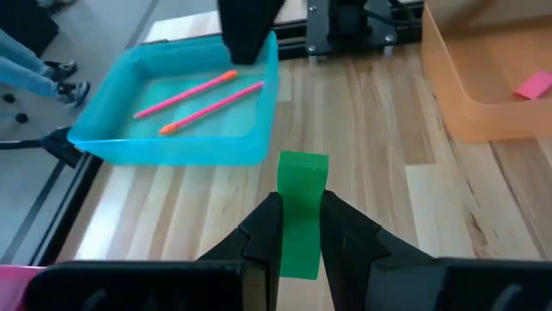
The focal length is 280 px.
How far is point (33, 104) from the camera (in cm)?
228.1
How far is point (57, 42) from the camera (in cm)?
282.1
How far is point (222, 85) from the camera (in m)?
0.44
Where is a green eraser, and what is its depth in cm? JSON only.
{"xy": [302, 185], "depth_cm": 9.7}
